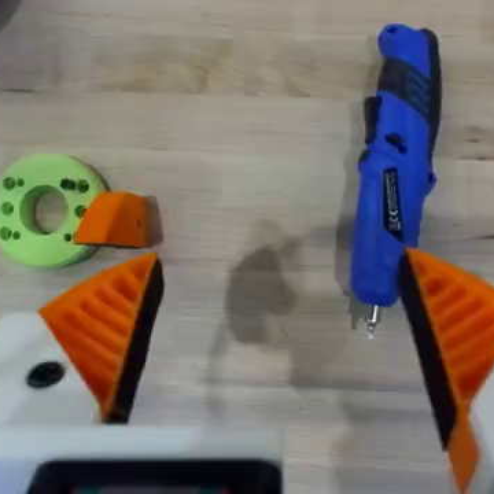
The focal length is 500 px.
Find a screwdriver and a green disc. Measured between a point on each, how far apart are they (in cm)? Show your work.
Screwdriver: at (401, 111), depth ≈ 35.2 cm
Green disc: at (41, 173), depth ≈ 38.0 cm
Gap in the image plane ≈ 26.8 cm
Depth gap = 38.0 - 35.2 = 2.8 cm
Total distance = √(gap in the image plane² + depth gap²) = √(26.8² + 2.8²) = 26.9 cm
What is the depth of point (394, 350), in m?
0.38
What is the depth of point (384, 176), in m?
0.35
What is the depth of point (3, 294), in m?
0.40
